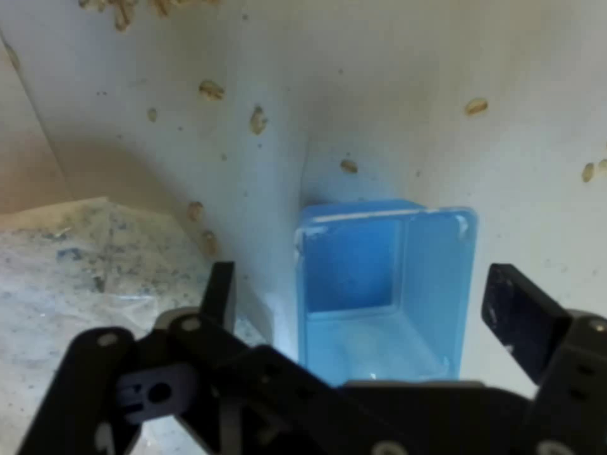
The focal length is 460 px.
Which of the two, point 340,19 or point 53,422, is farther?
point 340,19

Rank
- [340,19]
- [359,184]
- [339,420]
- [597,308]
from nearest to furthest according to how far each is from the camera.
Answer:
[339,420]
[340,19]
[359,184]
[597,308]

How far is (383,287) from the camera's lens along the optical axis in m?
0.213

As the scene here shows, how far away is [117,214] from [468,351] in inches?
7.18

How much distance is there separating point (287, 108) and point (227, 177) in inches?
1.43

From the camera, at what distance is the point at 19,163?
0.172 metres

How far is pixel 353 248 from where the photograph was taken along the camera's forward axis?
204 millimetres

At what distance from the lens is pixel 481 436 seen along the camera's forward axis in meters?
0.085

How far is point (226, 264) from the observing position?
150 millimetres

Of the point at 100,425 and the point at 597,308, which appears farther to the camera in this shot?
the point at 597,308

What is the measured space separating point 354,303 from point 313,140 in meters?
0.077

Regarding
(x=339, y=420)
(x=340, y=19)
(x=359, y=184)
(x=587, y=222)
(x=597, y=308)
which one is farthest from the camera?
(x=597, y=308)

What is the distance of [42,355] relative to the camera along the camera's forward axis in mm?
172

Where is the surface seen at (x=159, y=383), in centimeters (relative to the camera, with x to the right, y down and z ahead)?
(-3.5, 3.8, 11.1)

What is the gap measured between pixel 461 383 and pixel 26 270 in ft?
0.453

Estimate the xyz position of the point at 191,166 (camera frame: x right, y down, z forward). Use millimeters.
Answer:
(-45, -24, 182)

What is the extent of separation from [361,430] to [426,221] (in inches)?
5.45

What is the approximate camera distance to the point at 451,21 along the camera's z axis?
17.9 centimetres

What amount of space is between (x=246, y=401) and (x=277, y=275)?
12.0cm

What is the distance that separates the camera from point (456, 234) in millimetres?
197

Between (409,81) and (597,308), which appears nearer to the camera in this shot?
(409,81)

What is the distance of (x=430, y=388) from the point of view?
0.317ft

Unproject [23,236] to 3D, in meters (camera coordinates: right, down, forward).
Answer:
(-0.093, 0.003, 0.148)
